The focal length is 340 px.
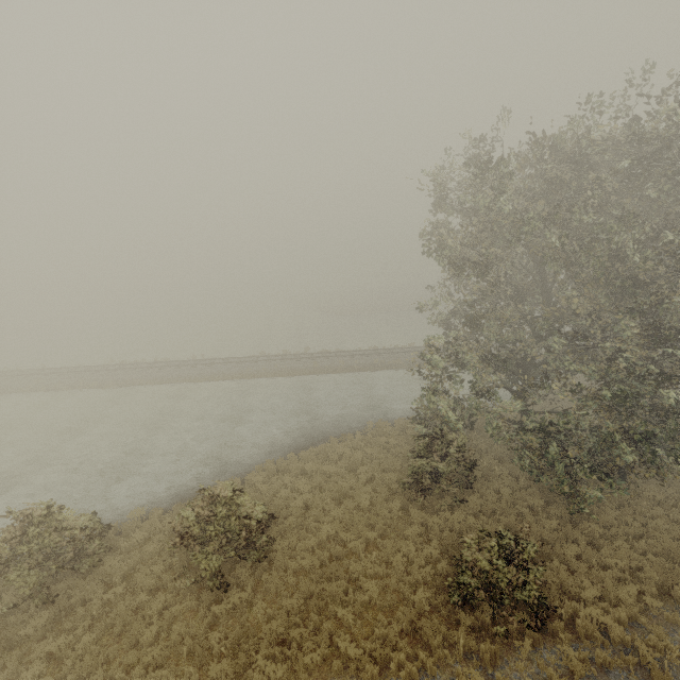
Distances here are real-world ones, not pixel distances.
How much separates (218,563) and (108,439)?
15507mm

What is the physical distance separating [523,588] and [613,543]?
611 centimetres

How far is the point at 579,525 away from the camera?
13125 millimetres

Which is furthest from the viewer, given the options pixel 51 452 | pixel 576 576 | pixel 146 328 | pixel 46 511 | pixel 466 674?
pixel 146 328

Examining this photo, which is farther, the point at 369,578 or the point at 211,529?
the point at 369,578

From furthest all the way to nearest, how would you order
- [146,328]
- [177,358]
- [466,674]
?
[146,328] > [177,358] > [466,674]

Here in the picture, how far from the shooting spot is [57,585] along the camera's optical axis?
10953 millimetres

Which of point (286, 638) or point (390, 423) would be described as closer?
point (286, 638)

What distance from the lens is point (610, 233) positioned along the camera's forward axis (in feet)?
37.0

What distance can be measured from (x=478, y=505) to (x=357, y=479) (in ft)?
17.6

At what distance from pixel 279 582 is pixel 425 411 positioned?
10087mm

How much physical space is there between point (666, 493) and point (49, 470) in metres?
30.0

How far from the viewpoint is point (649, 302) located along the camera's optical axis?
1052 centimetres

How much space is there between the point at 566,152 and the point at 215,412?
79.7ft

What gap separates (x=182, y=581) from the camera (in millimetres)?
10547

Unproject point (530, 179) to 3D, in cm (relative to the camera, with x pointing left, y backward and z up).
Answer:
(-686, -1223, 579)

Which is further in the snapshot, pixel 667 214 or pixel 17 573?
pixel 667 214

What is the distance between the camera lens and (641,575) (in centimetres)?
1086

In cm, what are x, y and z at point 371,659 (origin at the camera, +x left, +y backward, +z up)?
(-80, -866, -814)

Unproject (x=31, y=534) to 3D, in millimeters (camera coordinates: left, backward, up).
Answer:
(8915, -9820, -5631)

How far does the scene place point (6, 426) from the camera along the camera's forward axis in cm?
2350
